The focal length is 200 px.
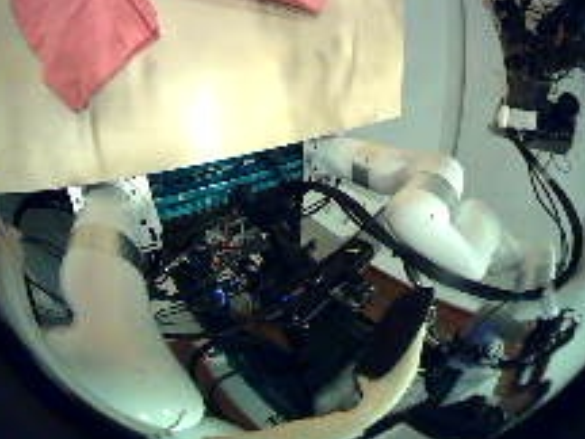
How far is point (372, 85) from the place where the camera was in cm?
42.7

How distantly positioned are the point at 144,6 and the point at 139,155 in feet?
0.614

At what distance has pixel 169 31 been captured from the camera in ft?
0.516

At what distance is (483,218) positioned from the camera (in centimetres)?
24.5

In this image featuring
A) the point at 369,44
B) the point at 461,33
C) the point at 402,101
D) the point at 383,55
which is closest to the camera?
the point at 369,44

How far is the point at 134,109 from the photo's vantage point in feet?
0.646

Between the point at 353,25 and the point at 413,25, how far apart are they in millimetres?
754

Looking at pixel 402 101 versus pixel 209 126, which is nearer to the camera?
pixel 209 126

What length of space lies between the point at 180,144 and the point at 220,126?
6.5 centimetres

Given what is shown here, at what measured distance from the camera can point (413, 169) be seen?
0.306 meters

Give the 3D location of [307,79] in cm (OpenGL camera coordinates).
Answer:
(2.5, 24.6, -31.1)

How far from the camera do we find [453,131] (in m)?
0.802

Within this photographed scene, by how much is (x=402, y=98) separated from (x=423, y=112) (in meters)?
0.147

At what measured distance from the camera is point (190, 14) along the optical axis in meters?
0.155

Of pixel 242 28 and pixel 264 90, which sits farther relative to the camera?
pixel 264 90

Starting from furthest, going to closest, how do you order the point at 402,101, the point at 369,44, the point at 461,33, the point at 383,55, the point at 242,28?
the point at 402,101 → the point at 461,33 → the point at 383,55 → the point at 369,44 → the point at 242,28

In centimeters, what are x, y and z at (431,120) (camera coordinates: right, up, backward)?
(74.1, 44.0, -84.9)

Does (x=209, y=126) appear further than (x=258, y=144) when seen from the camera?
No

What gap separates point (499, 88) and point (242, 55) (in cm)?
109.4

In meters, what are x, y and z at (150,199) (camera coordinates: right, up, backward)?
(-0.227, 0.009, -0.309)

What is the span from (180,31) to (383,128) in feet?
3.930

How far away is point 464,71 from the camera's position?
584mm

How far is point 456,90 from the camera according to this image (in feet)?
2.193
